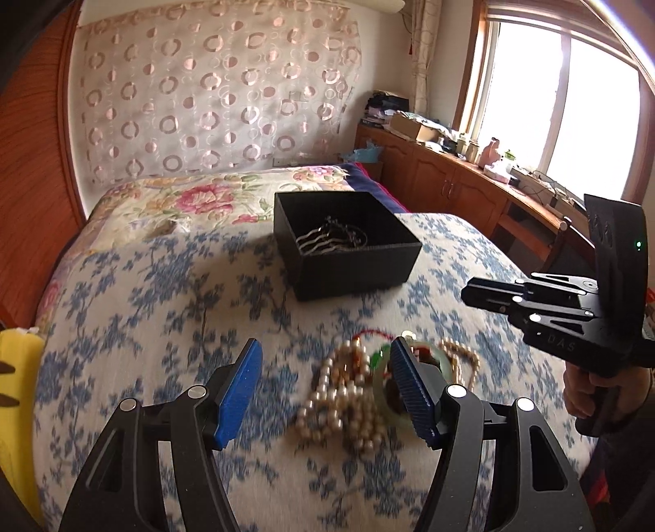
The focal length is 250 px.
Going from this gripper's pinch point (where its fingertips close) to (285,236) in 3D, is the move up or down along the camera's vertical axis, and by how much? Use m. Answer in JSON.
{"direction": "up", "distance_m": 0.077}

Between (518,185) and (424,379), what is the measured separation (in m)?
1.750

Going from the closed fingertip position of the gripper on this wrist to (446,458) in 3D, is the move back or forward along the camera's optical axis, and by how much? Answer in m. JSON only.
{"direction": "back", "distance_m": 0.082}

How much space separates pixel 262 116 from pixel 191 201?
3.837ft

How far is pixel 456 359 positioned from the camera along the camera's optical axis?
206 millimetres

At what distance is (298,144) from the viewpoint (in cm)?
190.0

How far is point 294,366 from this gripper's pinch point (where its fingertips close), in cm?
7.2

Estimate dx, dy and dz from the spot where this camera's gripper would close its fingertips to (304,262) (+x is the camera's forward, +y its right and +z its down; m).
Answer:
(0.074, -0.018, -0.047)

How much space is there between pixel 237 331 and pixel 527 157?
6.539 feet

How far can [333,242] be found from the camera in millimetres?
299

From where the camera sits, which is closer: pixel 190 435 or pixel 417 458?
pixel 190 435

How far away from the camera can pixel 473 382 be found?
0.190 meters

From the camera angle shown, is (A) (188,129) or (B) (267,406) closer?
(B) (267,406)

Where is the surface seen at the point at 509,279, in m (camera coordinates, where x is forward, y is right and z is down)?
(0.326, 0.290, 0.002)

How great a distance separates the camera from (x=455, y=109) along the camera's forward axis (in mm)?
1475

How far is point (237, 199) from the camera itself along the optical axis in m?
1.000

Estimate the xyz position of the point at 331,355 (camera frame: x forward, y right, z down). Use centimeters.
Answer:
(19.5, 0.4, 6.2)

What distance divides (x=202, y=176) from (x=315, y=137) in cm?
115.3

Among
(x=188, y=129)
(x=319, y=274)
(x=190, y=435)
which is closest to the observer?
(x=190, y=435)

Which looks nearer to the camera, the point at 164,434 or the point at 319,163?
the point at 164,434

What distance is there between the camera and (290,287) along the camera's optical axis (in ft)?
0.828

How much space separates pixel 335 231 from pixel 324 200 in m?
0.042

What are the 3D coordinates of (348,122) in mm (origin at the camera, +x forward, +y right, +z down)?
(1934, 186, -1385)

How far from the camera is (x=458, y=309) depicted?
26.0 centimetres

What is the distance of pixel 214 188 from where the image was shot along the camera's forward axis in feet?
3.456

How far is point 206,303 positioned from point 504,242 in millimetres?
1644

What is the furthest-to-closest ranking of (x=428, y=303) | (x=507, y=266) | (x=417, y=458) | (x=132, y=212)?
(x=132, y=212)
(x=507, y=266)
(x=428, y=303)
(x=417, y=458)
